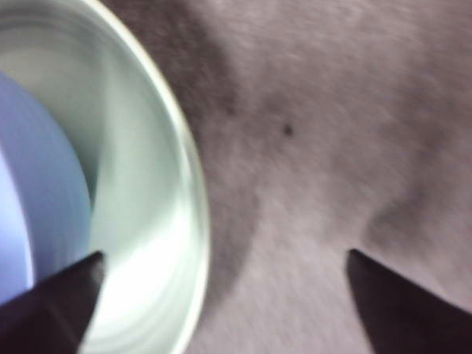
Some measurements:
Query: Figure out if the end effector must move up or down in its own image frame to point at the bowl at pixel 50,37.
[A] down [B] up
Result: B
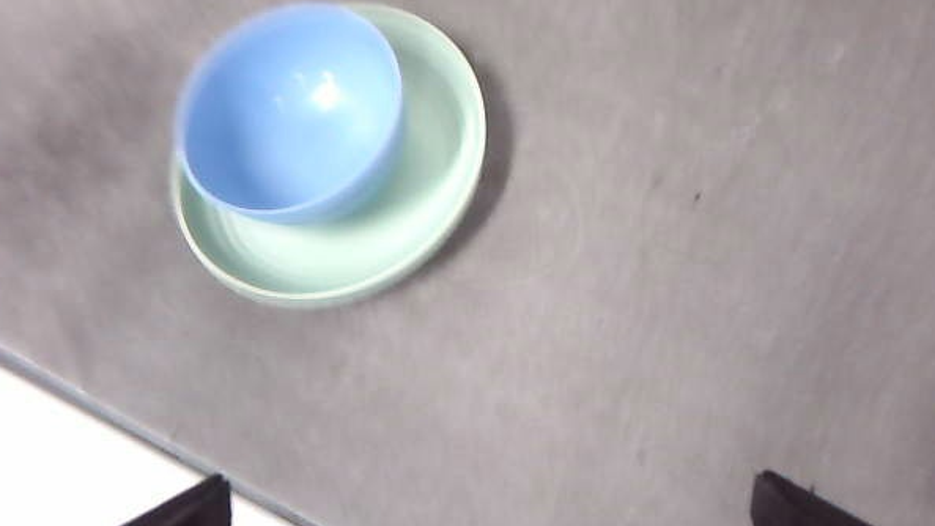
Query: Figure out if the end effector must move up or down in its own image frame to point at the bowl at pixel 287,122.
[A] up [B] down
Result: A
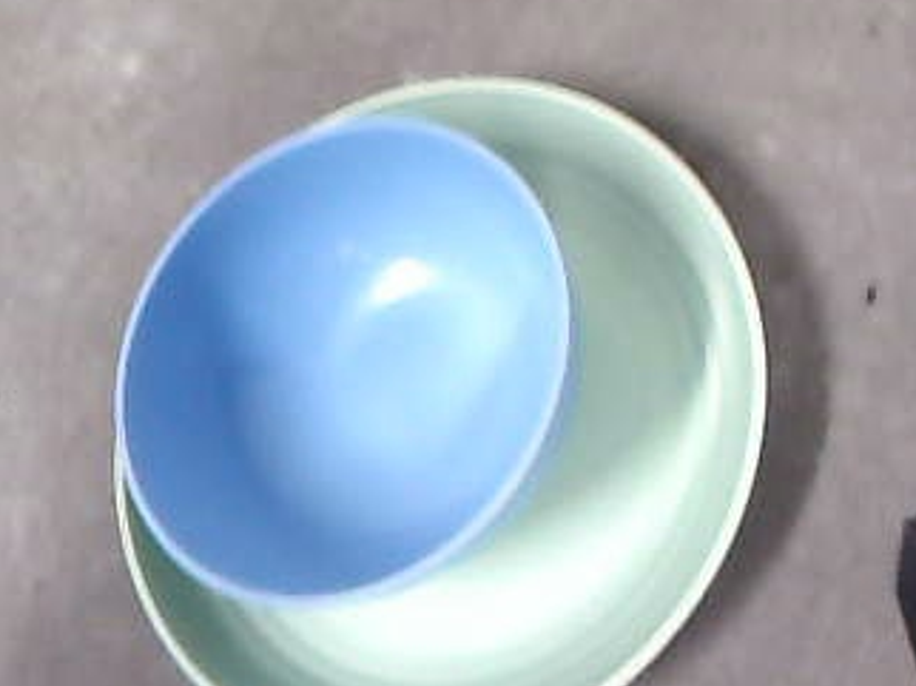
Query: Figure out if the end effector must move up or down in its own image frame to point at the plate at pixel 445,673.
[A] up [B] down
Result: B
